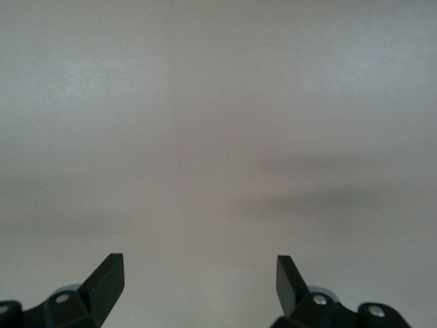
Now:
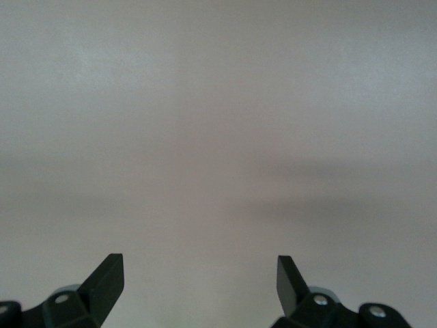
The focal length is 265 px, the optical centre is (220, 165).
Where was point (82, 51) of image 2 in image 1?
[69, 63]
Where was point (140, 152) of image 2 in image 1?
[138, 160]
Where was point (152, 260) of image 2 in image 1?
[161, 269]
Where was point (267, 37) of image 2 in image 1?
[256, 29]
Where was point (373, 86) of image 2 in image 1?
[370, 68]
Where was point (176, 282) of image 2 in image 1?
[188, 289]
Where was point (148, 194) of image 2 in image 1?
[151, 201]
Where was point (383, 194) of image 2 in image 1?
[391, 178]
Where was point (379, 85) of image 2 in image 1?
[376, 66]
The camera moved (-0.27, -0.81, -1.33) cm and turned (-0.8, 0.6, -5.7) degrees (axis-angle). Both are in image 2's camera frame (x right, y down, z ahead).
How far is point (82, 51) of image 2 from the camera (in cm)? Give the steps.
Match in image 1: (69, 63)
Lens distortion: small
With the camera's turn undone = (69, 63) rotated by (0.8, -0.6, 5.7) degrees = (76, 43)
Shift in y = 43 - 51 = -8 px, too small to triangulate
Estimated depth ≈ 46.0 cm
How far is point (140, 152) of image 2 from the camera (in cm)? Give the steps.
Match in image 1: (138, 160)
Lens distortion: small
With the camera's turn undone = (138, 160) rotated by (0.8, -0.6, 5.7) degrees = (136, 148)
Shift in x = 136 - 140 = -4 px, too small to triangulate
Estimated depth ≈ 50.4 cm
